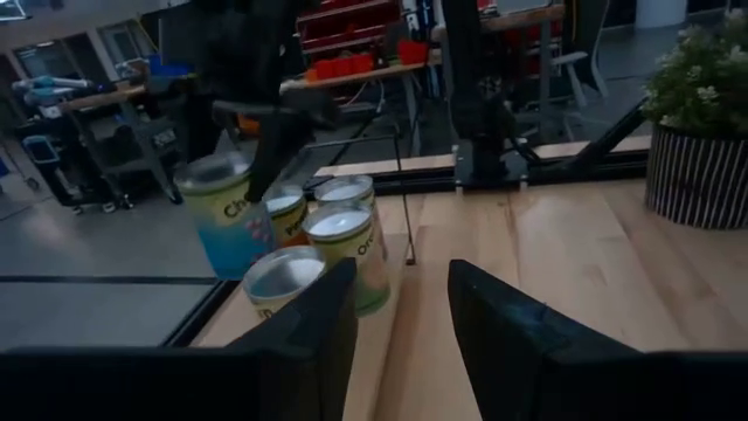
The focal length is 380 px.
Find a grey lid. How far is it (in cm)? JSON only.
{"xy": [284, 273], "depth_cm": 30.4}
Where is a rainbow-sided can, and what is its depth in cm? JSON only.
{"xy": [231, 221], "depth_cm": 31.9}
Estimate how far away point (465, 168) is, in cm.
70.0
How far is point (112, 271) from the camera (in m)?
2.552
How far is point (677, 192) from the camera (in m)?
0.470
